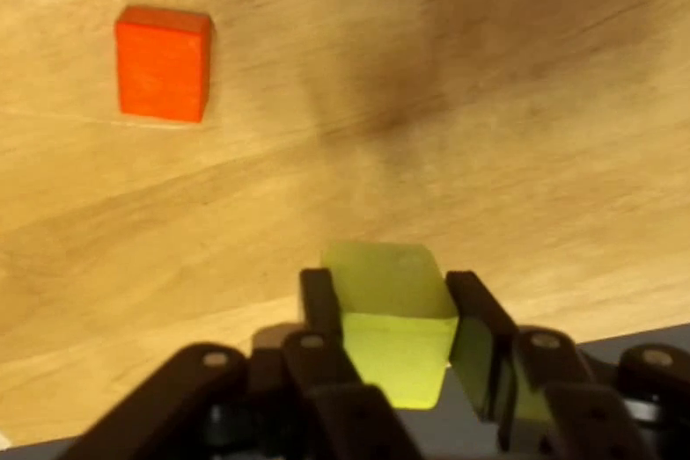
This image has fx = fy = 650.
The orange-red block located at <160, 35> — how wide is it in reality in centimetres? Format: JSON

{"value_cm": 2.9}

Looking at this photo, what's the depth of the green block located at <395, 299> in centimetres? Format: JSON

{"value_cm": 15.5}

Measure the straight-line distance from the green block located at <395, 299> to the orange-red block located at <160, 35>. Measure in centimetres. Format: JSON

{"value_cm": 11.3}

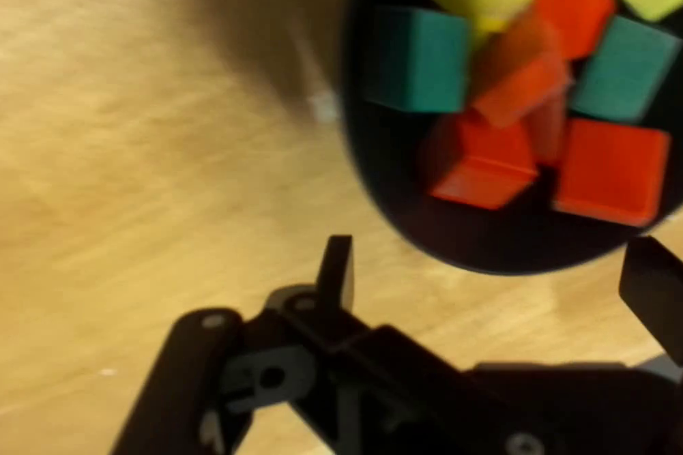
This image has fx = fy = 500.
The red block located at <611, 174> — how wide is it in reality in centimetres? Format: JSON

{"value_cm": 4.1}

Looking at this photo, what's the depth of the black bowl in centimetres? Format: JSON

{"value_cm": 22.9}

Measure the straight-line distance from the small green cube-like block located at <627, 68> to the black bowl located at <524, 239>. Measure in centimetres. Format: JSON

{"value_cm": 8.3}

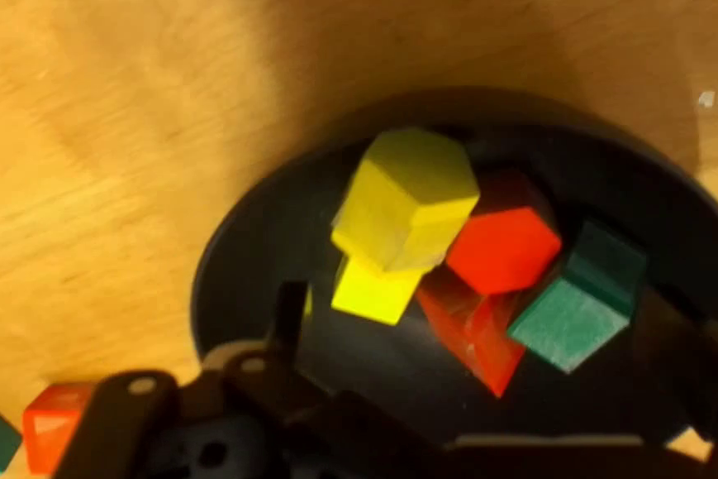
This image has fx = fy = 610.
Looking at this photo, what's the depth of the pale yellow block located at <373, 293> in centimetres? Format: JSON

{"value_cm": 23.1}

Measure the straight-line distance from the pale yellow block located at <373, 293> to the orange-red block located at <506, 245>. Measure in centimetres. Format: JSON

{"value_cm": 5.5}

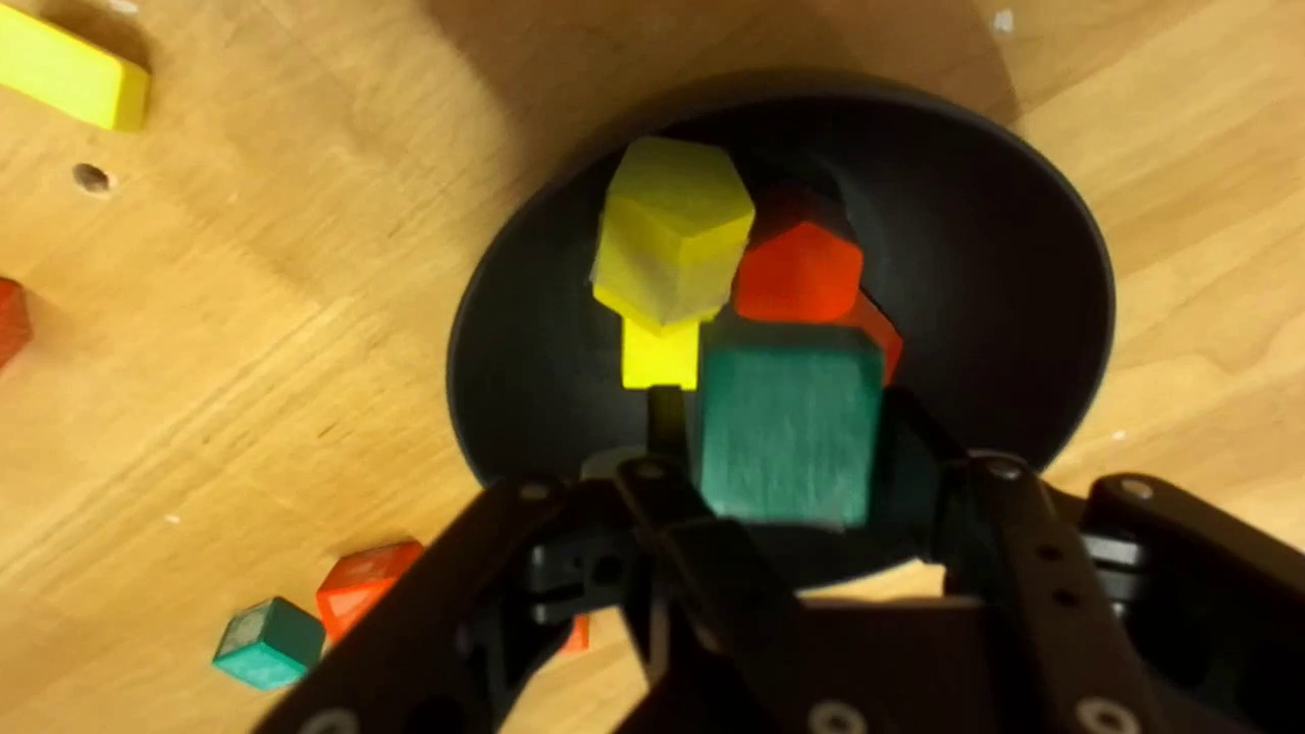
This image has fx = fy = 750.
Looking at this photo, what's the depth of the yellow block located at <61, 69> in centimetres? Format: JSON

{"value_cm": 18.2}

Measure the straight-line distance from the orange-red block located at <364, 574> to the green block located at <790, 388>. Measure in centimetres. Format: JSON

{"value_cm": 23.5}

